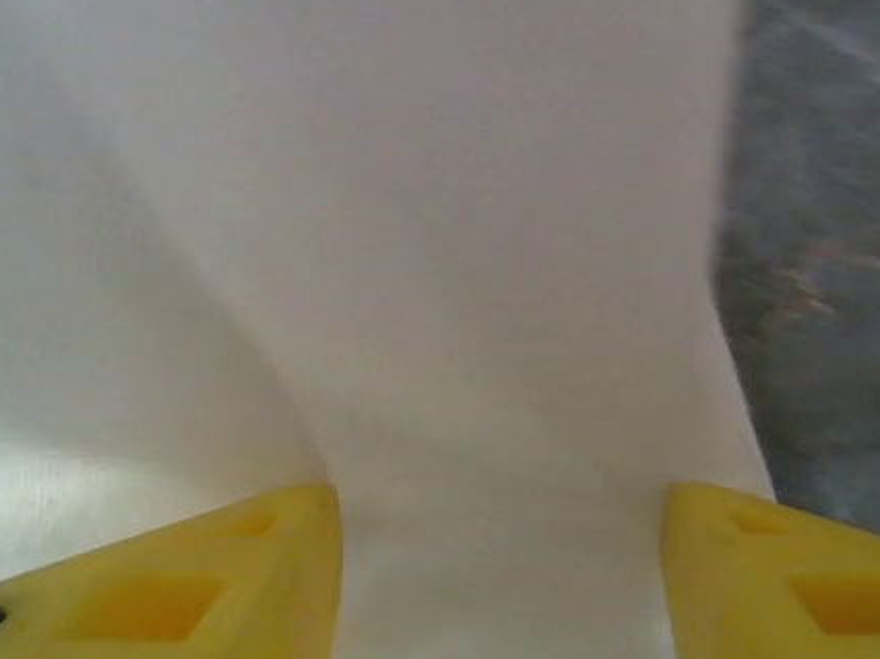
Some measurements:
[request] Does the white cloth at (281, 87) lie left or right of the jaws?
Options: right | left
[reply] left
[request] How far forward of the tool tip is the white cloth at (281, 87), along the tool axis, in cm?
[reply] 2.6 cm
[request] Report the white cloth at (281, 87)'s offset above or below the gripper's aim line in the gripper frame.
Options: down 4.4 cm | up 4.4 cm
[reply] up 4.4 cm
